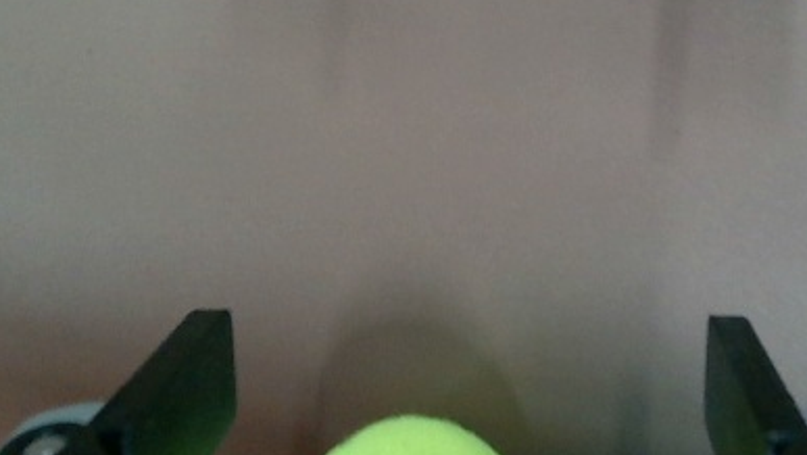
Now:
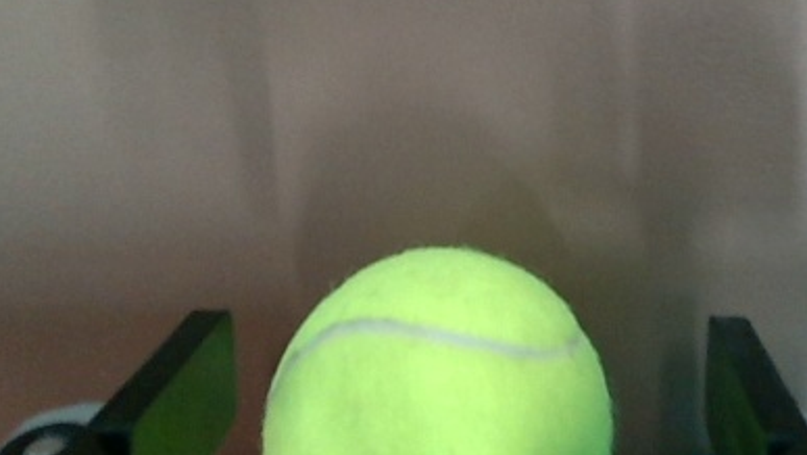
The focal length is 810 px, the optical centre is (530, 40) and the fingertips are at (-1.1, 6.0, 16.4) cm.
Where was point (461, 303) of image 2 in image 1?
out of view
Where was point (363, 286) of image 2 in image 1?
[368, 447]
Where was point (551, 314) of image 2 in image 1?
out of view
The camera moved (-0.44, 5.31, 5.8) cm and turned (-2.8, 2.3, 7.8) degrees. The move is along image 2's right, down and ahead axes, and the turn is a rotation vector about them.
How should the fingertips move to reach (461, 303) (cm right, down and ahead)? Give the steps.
In image 1: out of view, so can't triangulate
Depth: about 13.9 cm
Right of the camera = (x - centre x) * depth / focal length = (461 - 530) * 13.9 / 810 = -1.2 cm
Down from the camera = (y - centre y) * depth / focal length = (303 - 40) * 13.9 / 810 = 4.5 cm
Offset = (right, down, depth) - fingertips = (-1.2, 4.5, 13.9) - (-1.1, 6.0, 16.4) = (-0.1, -1.5, -2.5) cm
Would the fingertips close on that exact spot? maybe
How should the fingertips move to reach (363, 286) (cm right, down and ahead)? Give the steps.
In image 1: (368, 447)
Lens distortion: small
Corrected for the turn = (368, 447) rotated by (2.8, -2.3, -7.8) degrees = (392, 421)
Parallax in y = 421 - 286 = 135 px
Pixels from centre = 421 - 40 = 381 px
Depth = (focal length * move down - pixels from centre * move ahead) / parallax = (810 * 5.31 - 381 * 5.8) / 135 = (4301.1 - 2209.8) / 135 = 2091.3 / 135 = 15.5 cm
Right of the camera = (x - centre x) * depth / focal length = (363 - 530) * 15.5 / 810 = -3.2 cm
Down from the camera = (y - centre y) * depth / focal length = (286 - 40) * 15.5 / 810 = 4.7 cm
Offset = (right, down, depth) - fingertips = (-3.2, 4.7, 15.5) - (-1.1, 6.0, 16.4) = (-2.1, -1.3, -0.9) cm
Would the fingertips close on that exact spot? maybe
